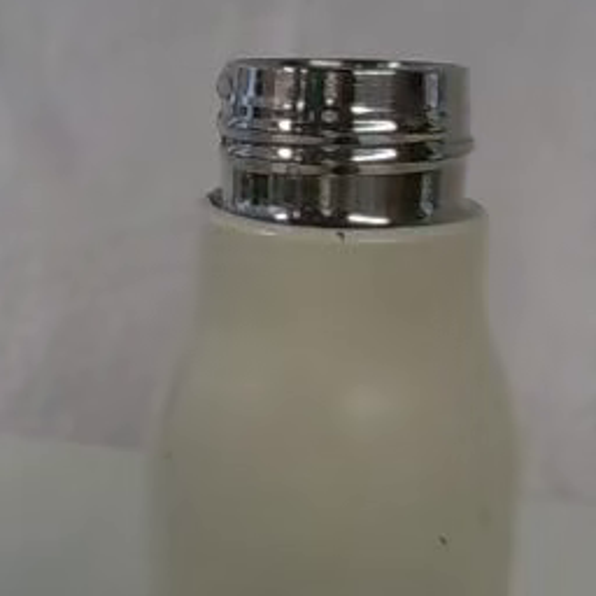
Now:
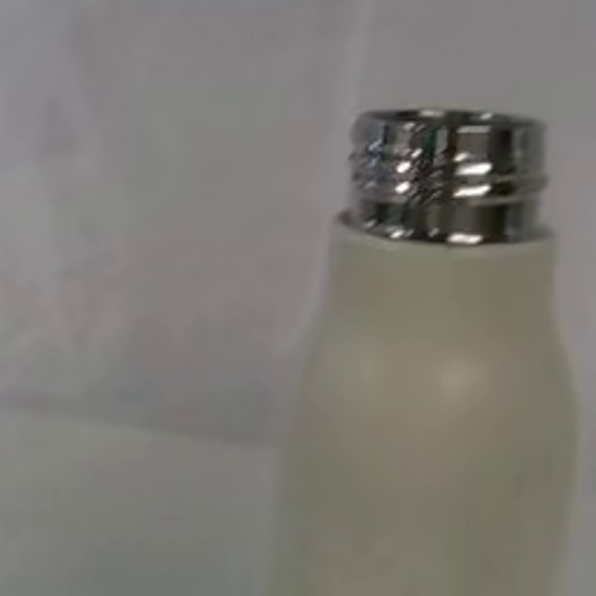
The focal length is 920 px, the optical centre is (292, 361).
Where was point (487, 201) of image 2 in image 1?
[395, 169]
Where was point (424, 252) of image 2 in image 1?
[317, 239]
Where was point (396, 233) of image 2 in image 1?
[280, 215]
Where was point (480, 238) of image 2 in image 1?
[388, 219]
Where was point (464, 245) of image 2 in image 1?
[367, 228]
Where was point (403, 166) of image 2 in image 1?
[284, 124]
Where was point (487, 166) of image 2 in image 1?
[393, 122]
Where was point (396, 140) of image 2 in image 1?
[274, 91]
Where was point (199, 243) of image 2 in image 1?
[122, 238]
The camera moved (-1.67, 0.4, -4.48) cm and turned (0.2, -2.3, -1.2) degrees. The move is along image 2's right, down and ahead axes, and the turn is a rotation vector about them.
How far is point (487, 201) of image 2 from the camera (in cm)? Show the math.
Same point in image 1: (395, 169)
Lens distortion: small
With the camera's turn undone = (395, 169) rotated by (-0.2, 2.3, 1.2) degrees = (436, 174)
Disparity in x = 436 - 487 = -51 px
Pixels from centre = 436 - 292 = 144 px
Depth = (focal length × move right - pixels from centre × move ahead) / disparity = (920 × (-1.67) - 144 × (-4.48)) / (-51) = (-1536.4 - (-645.12)) / (-51) = -891.28 / (-51) = 17.5 cm
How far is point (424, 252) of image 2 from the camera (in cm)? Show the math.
Same point in image 1: (317, 239)
Lens distortion: small
With the camera's turn undone = (317, 239) rotated by (-0.2, 2.3, 1.2) degrees = (357, 243)
Disparity in x = 357 - 424 = -67 px
Pixels from centre = 357 - 292 = 65 px
Depth = (focal length × move right - pixels from centre × move ahead) / disparity = (920 × (-1.67) - 65 × (-4.48)) / (-67) = (-1536.4 - (-291.2)) / (-67) = -1245.2 / (-67) = 18.6 cm
